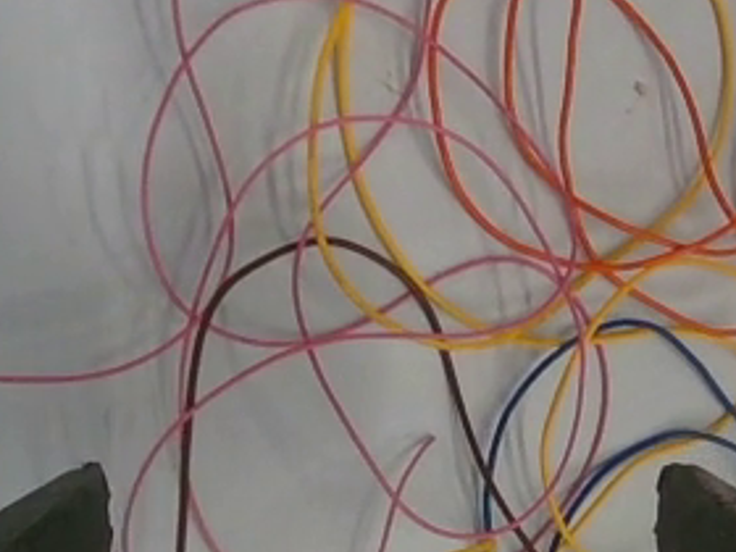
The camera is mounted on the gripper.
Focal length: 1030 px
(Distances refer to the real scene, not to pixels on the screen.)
Q1. I want to know how far pixel column 166, row 195 is from pixel column 626, row 237.
A1. 11.9 centimeters

Q2. Distance of pixel column 369, row 337 from the lens?
A2. 23.1 centimeters

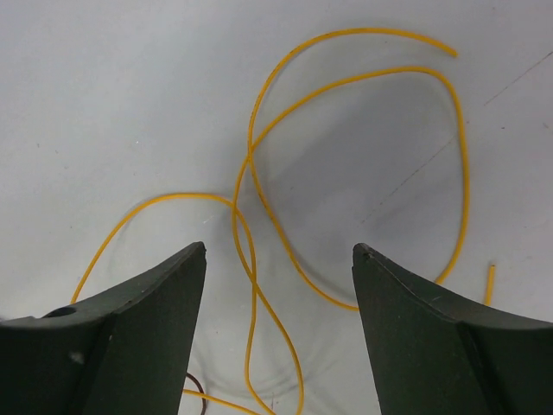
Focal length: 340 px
Q3. I want to know how far pixel column 198, row 194 is from pixel column 219, row 249.
A3. 2.9 centimeters

Q4. Distance of pixel column 40, row 123 from the lens?
A4. 16.1 centimeters

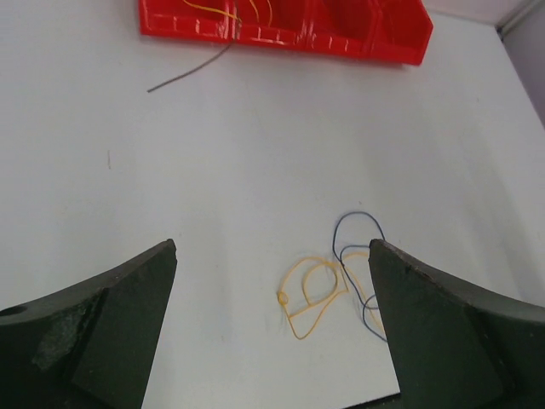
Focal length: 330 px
Q5. I want to know how far pixel column 84, row 47 is from pixel column 415, row 285.
A5. 49.5 centimeters

Q6. Distance of pixel column 426, row 107 from the lens?
A6. 61.0 centimeters

